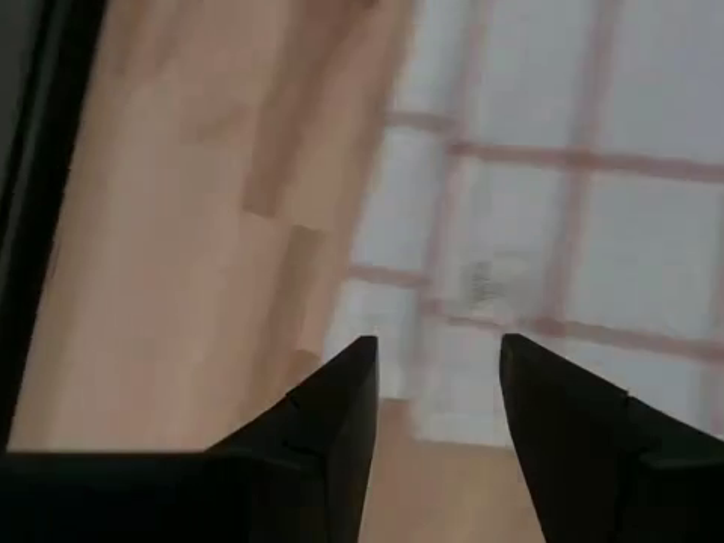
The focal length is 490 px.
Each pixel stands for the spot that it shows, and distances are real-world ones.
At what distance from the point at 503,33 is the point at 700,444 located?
18.9cm

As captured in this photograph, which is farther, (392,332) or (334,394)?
(392,332)

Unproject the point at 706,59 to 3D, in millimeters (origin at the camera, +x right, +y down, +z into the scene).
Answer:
(132, -81, 176)

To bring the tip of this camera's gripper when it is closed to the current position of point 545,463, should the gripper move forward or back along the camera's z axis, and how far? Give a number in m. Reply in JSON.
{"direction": "back", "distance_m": 0.028}

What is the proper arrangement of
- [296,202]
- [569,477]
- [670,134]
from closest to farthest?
[569,477] → [670,134] → [296,202]

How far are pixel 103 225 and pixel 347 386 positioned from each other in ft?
0.751

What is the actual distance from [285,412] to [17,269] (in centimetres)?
25.6

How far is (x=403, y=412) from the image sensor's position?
0.684 feet

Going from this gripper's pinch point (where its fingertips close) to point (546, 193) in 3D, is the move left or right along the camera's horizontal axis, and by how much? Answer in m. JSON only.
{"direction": "right", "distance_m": 0.056}

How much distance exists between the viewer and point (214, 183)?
0.793 ft

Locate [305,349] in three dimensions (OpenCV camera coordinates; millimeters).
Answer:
(-25, 35, 224)

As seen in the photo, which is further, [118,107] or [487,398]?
[118,107]

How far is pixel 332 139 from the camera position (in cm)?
22.3

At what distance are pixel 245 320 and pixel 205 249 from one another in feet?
0.131

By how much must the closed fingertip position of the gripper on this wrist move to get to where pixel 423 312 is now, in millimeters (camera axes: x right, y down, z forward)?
(7, -3, 99)

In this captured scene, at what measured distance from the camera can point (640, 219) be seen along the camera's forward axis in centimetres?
18.2

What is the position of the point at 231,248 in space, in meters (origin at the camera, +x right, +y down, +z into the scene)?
(-0.061, -0.011, 0.237)

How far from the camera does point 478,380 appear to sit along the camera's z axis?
7.84 inches

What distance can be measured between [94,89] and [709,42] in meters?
0.286

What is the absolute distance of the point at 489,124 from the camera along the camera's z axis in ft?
0.662

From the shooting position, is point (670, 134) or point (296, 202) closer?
point (670, 134)

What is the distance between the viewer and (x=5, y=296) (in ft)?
0.863

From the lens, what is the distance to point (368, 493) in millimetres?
212

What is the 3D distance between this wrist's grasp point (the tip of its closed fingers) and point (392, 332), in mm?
103

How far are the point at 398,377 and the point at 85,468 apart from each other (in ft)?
0.592

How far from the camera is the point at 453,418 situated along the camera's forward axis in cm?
20.2

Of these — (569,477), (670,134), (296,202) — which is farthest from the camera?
(296,202)
